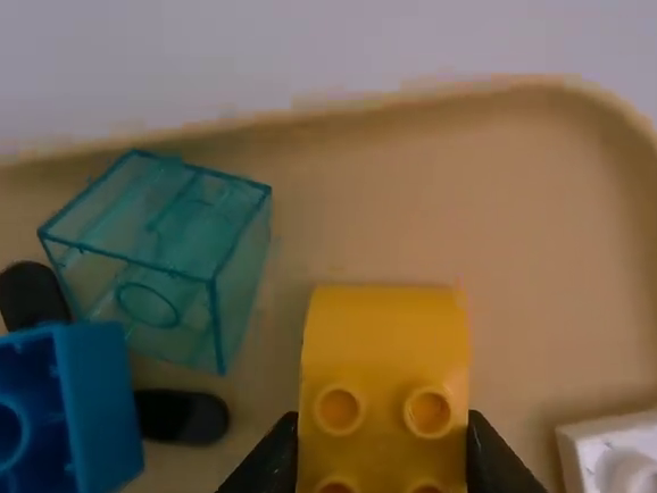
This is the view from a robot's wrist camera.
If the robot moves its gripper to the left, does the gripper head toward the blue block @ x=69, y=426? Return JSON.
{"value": true}
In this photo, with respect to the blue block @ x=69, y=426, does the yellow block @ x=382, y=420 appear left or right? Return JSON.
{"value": "right"}
